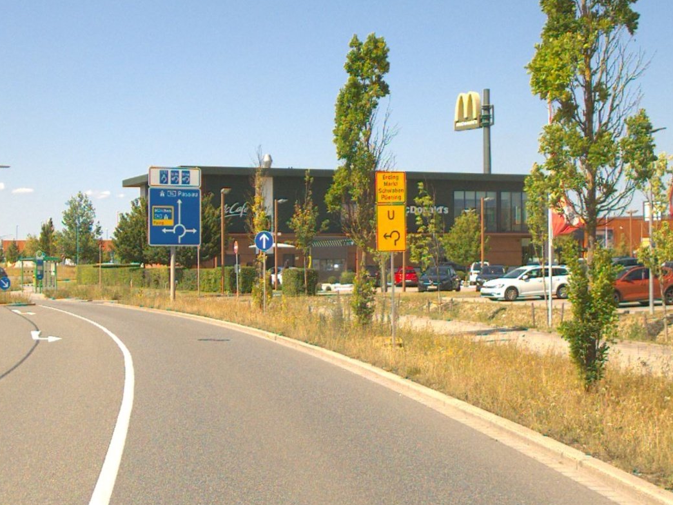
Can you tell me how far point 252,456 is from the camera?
865cm

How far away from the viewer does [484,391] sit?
12.4 metres

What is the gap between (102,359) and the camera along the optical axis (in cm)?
1817

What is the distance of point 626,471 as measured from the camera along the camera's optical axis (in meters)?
7.98

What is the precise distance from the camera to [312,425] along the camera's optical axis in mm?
10614

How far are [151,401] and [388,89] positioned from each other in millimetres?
12111

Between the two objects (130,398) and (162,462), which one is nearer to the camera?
(162,462)

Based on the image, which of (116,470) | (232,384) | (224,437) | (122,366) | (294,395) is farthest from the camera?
(122,366)

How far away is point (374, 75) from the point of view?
2278 centimetres

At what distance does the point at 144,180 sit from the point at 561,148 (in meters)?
37.8

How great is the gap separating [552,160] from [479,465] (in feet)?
15.4

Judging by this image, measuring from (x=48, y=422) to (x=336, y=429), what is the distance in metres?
2.93

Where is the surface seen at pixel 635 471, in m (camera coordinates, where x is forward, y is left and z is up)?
(7.92, -2.21, -1.55)

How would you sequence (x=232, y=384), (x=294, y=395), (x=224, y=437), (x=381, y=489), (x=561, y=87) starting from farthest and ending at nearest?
(x=232, y=384), (x=294, y=395), (x=561, y=87), (x=224, y=437), (x=381, y=489)

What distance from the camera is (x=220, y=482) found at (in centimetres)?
758

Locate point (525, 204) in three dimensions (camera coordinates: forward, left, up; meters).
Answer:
(35.14, -6.22, 1.51)

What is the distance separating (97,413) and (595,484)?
557cm

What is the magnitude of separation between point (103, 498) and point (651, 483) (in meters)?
3.83

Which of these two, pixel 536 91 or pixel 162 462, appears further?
pixel 536 91

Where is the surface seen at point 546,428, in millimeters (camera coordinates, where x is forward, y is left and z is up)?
(9962, -1968, -1575)

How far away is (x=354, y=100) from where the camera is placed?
2255 centimetres

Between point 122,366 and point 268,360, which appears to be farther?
point 268,360

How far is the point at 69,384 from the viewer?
14.0 m
